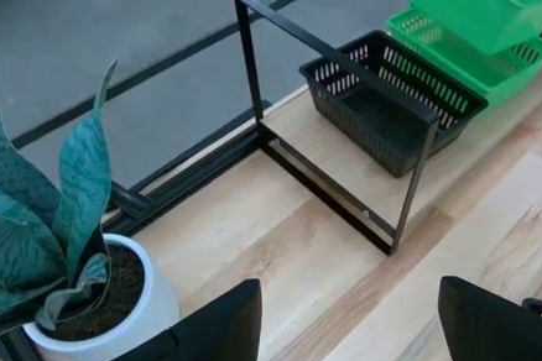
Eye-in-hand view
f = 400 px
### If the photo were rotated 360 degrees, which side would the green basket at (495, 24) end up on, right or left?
right

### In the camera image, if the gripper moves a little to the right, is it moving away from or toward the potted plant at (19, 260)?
away from

